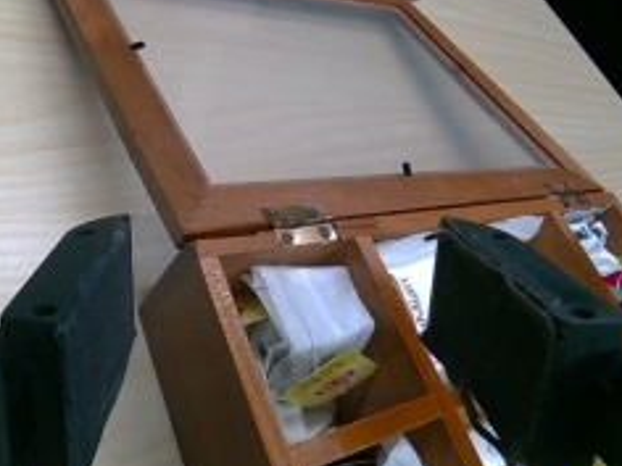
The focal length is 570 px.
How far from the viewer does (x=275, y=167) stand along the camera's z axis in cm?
25.1

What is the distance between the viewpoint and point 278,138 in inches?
10.47

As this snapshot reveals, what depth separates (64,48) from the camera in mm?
242

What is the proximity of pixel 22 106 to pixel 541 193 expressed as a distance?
0.239 meters

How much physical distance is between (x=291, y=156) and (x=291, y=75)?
0.206ft

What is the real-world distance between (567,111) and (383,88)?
240 mm

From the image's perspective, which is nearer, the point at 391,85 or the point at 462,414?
the point at 462,414

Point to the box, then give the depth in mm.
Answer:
(217, 364), 157 mm

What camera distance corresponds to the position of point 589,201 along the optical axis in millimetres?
311

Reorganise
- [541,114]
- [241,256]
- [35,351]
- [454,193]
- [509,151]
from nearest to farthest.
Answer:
1. [35,351]
2. [241,256]
3. [454,193]
4. [509,151]
5. [541,114]

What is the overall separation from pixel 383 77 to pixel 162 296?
0.707 feet

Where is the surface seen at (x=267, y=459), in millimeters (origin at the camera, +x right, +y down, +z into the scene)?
(-11, 57, 142)

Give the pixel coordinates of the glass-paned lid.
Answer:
(272, 75)

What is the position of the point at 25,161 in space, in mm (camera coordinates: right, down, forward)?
(-107, -27, 202)

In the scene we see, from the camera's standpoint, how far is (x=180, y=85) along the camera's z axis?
0.249 metres

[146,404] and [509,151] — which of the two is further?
[509,151]

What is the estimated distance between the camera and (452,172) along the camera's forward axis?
26.7cm

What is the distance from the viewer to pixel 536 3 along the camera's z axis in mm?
617

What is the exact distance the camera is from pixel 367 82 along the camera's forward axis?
0.331m
